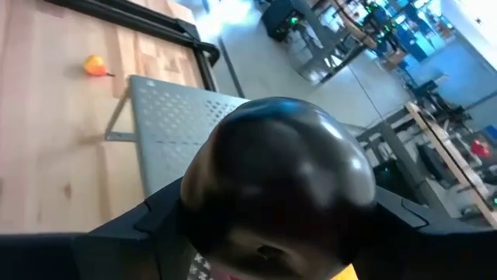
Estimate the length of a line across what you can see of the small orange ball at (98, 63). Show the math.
Real size ~ 3.2 cm
Edges: (98, 76), (99, 56)
Size in pixels = sqrt((99 - 98)**2 + (76 - 56)**2) = 20 px
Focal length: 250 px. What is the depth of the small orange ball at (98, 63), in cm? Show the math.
Distance = focal length * real size / size in pixels = 250 * 3.2 / 20 = 40.0 cm
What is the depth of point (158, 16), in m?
0.61
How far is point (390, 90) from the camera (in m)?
4.75
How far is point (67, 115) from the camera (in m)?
0.37
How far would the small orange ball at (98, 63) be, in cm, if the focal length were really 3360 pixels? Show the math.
Distance = focal length * real size / size in pixels = 3360 * 3.2 / 20 = 537.6 cm
